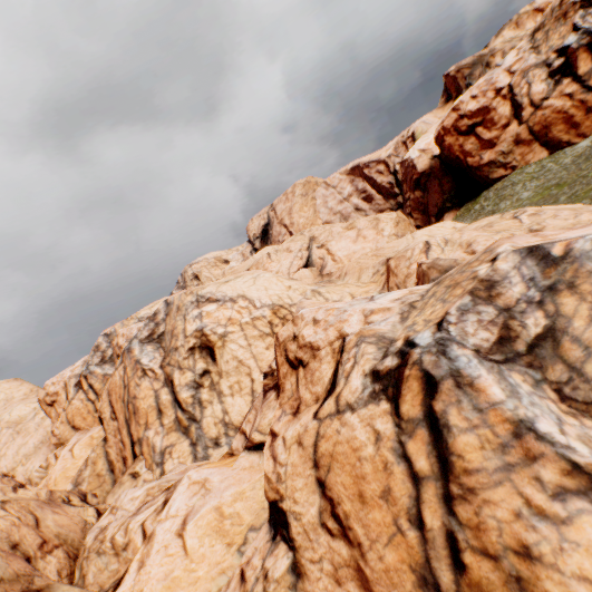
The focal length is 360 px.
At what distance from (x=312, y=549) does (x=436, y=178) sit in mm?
51746

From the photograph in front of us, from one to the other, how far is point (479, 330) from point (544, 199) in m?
30.6

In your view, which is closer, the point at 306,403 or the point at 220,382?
the point at 306,403

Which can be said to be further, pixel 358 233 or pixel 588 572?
pixel 358 233

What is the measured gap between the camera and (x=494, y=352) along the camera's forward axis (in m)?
6.47

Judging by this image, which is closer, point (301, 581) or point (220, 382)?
point (301, 581)

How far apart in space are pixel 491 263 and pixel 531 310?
1.36 m

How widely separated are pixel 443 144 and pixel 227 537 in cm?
4902

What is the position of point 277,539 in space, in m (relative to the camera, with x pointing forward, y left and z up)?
(9.63, 0.51, -6.74)

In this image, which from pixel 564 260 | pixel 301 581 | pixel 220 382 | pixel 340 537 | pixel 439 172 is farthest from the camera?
pixel 439 172

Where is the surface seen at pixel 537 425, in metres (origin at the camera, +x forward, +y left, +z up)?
(5.31, -3.77, -2.02)

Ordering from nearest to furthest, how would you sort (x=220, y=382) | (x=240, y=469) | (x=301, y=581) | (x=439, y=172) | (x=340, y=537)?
(x=340, y=537)
(x=301, y=581)
(x=240, y=469)
(x=220, y=382)
(x=439, y=172)

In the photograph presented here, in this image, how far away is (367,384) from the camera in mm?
8092

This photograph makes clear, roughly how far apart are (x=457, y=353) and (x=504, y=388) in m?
0.99

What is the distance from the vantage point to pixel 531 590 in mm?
4778

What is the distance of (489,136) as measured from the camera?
4177 cm

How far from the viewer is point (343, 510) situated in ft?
25.7

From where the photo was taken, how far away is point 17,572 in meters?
11.8

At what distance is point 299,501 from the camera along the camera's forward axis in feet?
28.9

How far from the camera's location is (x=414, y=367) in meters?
6.97

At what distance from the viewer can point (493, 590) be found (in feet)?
16.8

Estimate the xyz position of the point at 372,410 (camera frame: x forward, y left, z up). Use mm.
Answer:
(7759, -1721, -2563)

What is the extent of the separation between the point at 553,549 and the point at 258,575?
7.39 m
